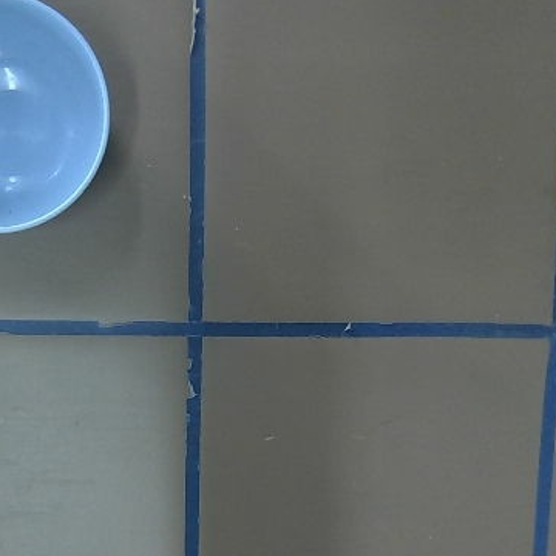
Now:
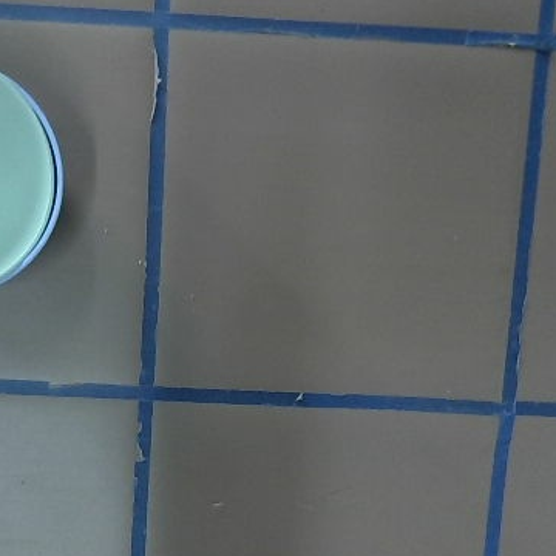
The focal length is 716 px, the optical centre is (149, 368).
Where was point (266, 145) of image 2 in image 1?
[307, 75]
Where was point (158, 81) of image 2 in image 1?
[196, 10]
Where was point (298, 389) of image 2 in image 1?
[347, 320]
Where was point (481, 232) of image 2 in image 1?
[526, 153]
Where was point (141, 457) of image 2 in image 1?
[192, 394]
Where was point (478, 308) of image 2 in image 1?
[525, 230]
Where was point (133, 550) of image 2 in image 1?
[188, 486]
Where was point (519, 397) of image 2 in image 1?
out of view
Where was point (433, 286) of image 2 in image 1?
[479, 210]
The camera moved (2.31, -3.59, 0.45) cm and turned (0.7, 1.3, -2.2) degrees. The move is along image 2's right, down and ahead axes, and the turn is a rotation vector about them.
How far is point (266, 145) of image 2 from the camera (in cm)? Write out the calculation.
Same point in image 1: (307, 75)
Lens distortion: small
With the camera's turn undone = (307, 75) rotated by (-0.7, -1.3, 2.2) degrees = (300, 92)
Shift in y = 92 − 145 = -53 px
Pixels from centre = 92 − 368 = -276 px
Depth = (focal length × move down − pixels from centre × move ahead) / shift = (716 × (-3.59) − (-276) × 0.45) / (-53) = (-2570.44 − (-124.2)) / (-53) = -2446.24 / (-53) = 46.2 cm
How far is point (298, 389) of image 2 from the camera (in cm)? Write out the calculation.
Same point in image 1: (347, 320)
Lens distortion: small
With the camera's turn undone = (347, 320) rotated by (-0.7, -1.3, 2.2) degrees = (331, 336)
Shift in y = 336 − 389 = -53 px
Pixels from centre = 336 − 368 = -32 px
Depth = (focal length × move down − pixels from centre × move ahead) / shift = (716 × (-3.59) − (-32) × 0.45) / (-53) = (-2570.44 − (-14.4)) / (-53) = -2556.04 / (-53) = 48.2 cm
